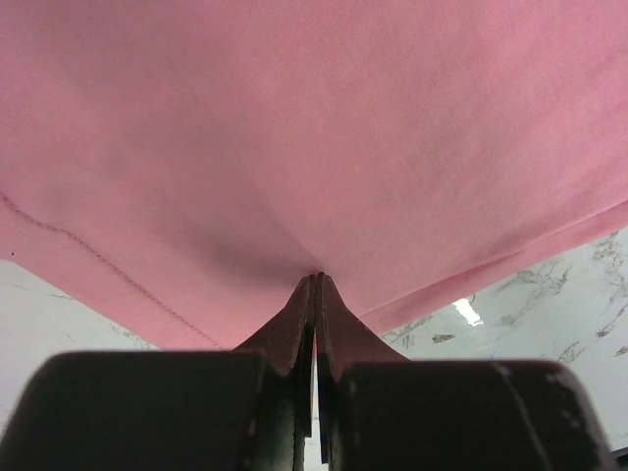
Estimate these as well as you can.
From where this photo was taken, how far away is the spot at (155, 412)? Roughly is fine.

Looking through the camera, the spot at (155, 412) is about 3 cm away.

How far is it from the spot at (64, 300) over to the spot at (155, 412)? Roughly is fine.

The spot at (155, 412) lies at a distance from the spot at (64, 300) of about 15 cm.

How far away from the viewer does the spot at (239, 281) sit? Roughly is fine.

The scene depth at the spot at (239, 281) is 15 cm.

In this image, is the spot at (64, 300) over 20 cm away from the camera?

No.

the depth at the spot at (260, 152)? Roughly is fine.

The picture puts the spot at (260, 152) at a depth of 12 cm.

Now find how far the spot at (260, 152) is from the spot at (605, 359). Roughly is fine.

The spot at (605, 359) and the spot at (260, 152) sit about 21 cm from each other.

